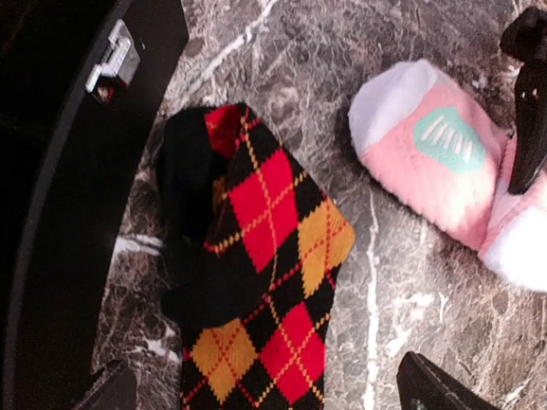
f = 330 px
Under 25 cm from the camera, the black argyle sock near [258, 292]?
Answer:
Yes.
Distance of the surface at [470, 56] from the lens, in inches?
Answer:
Around 7.8 in.
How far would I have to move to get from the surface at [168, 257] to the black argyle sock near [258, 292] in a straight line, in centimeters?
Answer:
Around 5.5 cm.
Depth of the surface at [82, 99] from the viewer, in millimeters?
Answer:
Around 94 mm.
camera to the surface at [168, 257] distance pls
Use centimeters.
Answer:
Around 16.2 cm.
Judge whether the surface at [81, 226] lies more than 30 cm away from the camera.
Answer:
No.
